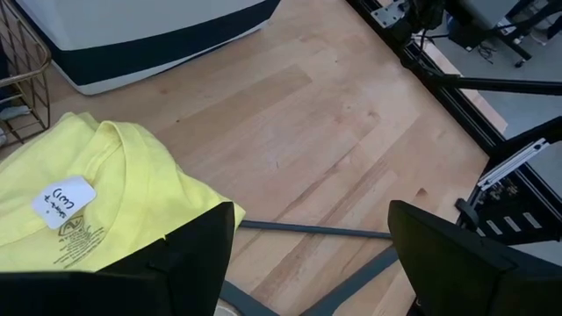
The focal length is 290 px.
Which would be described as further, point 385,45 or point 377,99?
point 385,45

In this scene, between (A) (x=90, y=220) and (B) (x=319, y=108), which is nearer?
(A) (x=90, y=220)

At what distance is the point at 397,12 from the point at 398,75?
20.0 cm

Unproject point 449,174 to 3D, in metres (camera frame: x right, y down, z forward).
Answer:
(0.341, 0.027, 0.581)

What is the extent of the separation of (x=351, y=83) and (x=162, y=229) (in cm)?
45.2

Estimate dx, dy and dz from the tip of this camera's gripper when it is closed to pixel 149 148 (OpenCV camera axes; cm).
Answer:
(-15.0, -3.2, 18.7)

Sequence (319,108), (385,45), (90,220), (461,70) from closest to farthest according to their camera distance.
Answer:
(90,220), (319,108), (385,45), (461,70)

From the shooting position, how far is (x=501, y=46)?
10.877 feet

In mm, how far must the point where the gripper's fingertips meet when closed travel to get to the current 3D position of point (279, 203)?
299

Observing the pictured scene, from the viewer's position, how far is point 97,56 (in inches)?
11.78

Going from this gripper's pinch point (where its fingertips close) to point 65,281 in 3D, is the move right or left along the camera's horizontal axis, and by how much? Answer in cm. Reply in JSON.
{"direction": "left", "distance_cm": 3.7}

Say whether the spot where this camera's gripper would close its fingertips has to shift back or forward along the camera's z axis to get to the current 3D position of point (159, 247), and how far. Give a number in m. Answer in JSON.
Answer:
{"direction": "back", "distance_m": 0.041}

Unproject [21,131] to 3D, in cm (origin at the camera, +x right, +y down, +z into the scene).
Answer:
(-29.4, -3.3, 31.6)

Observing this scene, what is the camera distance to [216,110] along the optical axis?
0.428m

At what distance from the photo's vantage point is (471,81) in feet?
2.069

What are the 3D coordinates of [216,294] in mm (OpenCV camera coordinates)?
(-21, 42, 88)

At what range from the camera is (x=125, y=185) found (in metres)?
0.274

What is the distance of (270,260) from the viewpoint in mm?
368

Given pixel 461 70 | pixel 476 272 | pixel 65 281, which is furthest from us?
pixel 461 70

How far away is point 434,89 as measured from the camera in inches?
26.60

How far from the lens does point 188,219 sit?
301 millimetres

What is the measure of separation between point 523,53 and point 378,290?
4245 mm

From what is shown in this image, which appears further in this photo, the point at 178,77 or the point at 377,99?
the point at 377,99

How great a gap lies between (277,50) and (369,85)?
209 mm

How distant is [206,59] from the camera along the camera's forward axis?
1.506 ft

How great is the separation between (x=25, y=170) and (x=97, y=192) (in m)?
0.072

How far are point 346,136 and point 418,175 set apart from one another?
0.547 ft
